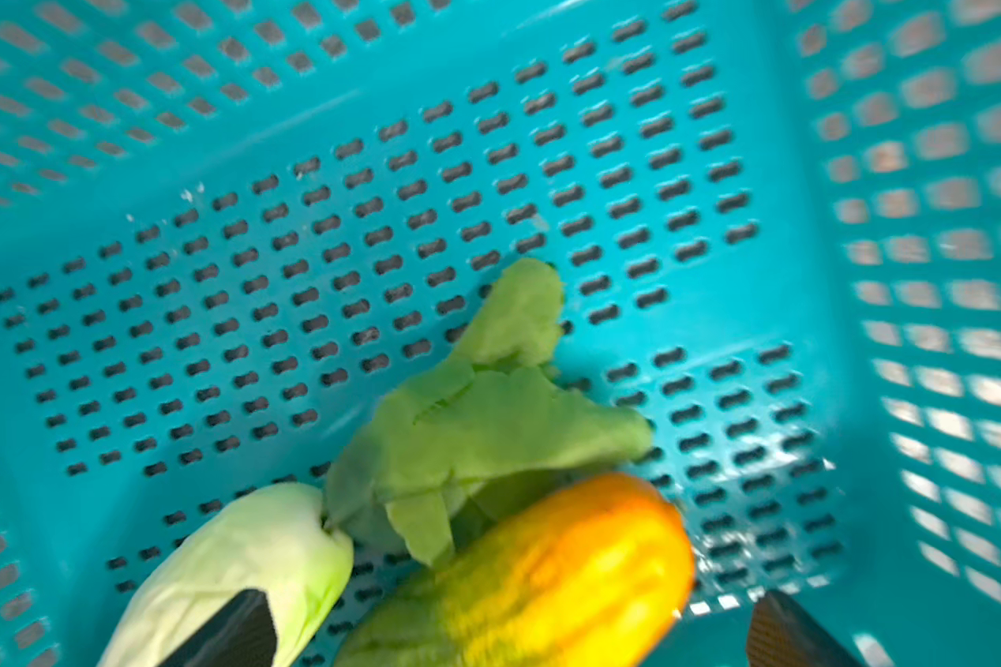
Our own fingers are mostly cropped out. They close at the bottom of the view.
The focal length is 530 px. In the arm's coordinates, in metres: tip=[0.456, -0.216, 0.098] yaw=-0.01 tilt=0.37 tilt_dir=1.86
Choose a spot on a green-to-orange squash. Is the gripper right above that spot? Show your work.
Green-to-orange squash: at (520, 620)
Going straight down, the gripper lands at: (526, 481)
Error right in the picture ≈ 0.000 m
Error up in the picture ≈ -0.025 m
Picture right, in the arm's axes = (cos(yaw), sin(yaw)) = (cos(-0.01), sin(-0.01)) = (1.000, -0.010)
Picture up, in the arm's axes = (-sin(yaw), cos(yaw)) = (0.010, 1.000)
Move = error right × picture right + error up × picture up = 0.000 × (1.000, -0.010) + (-0.025) × (0.010, 1.000) = (0.000, -0.025) m
Target = tip + move = (0.456, -0.216) + (0.000, -0.025) = (0.456, -0.241) m
Distance to move = √(0.000² + (-0.025)²) = 0.025 m
Lined up (within 0.02 m)? 0.025 ≥ 0.02, so no
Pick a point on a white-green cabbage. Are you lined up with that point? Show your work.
White-green cabbage: at (248, 562)
Going straight down, the gripper lands at: (526, 481)
Error right in the picture ≈ -0.077 m
Error up in the picture ≈ -0.018 m
Picture right, in the arm's axes = (cos(yaw), sin(yaw)) = (cos(-0.01), sin(-0.01)) = (1.000, -0.010)
Picture up, in the arm's axes = (-sin(yaw), cos(yaw)) = (0.010, 1.000)
Move = error right × picture right + error up × picture up = -0.077 × (1.000, -0.010) + (-0.018) × (0.010, 1.000) = (-0.077, -0.017) m
Target = tip + move = (0.456, -0.216) + (-0.077, -0.017) = (0.379, -0.233) m
Distance to move = √((-0.077)² + (-0.017)²) = 0.079 m
Lined up (within 0.02 m)? 0.079 ≥ 0.02, so no
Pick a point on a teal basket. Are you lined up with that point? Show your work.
Teal basket: at (807, 110)
Going straight down, the gripper lands at: (526, 481)
Error right in the picture ≈ 0.077 m
Error up in the picture ≈ 0.100 m
Picture right, in the arm's axes = (cos(yaw), sin(yaw)) = (cos(-0.01), sin(-0.01)) = (1.000, -0.010)
Picture up, in the arm's axes = (-sin(yaw), cos(yaw)) = (0.010, 1.000)
Move = error right × picture right + error up × picture up = 0.077 × (1.000, -0.010) + 0.100 × (0.010, 1.000) = (0.078, 0.099) m
Target = tip + move = (0.456, -0.216) + (0.078, 0.099) = (0.534, -0.117) m
Distance to move = √(0.078² + 0.099²) = 0.126 m
Lined up (within 0.02 m)? 0.126 ≥ 0.02, so no
